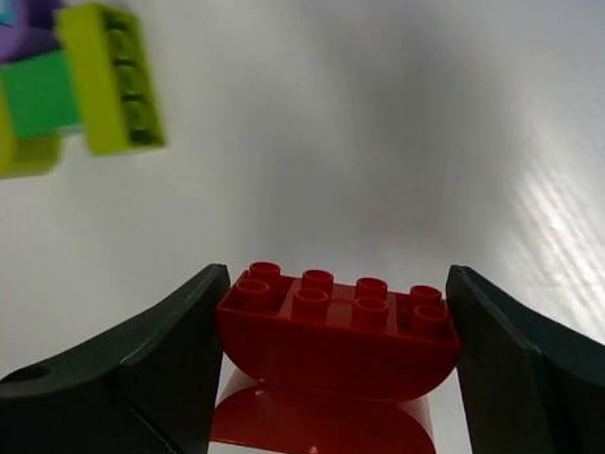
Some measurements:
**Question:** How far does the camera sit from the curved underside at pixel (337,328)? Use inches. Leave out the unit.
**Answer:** 4.9

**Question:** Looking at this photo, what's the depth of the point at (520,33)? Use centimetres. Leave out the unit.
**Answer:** 19.7

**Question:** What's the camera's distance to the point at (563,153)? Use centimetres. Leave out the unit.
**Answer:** 19.9

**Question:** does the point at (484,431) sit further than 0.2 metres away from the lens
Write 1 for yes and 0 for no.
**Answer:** 0

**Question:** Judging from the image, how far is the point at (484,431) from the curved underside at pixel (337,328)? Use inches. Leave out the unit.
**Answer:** 1.6

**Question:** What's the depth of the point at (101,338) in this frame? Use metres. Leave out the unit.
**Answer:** 0.097

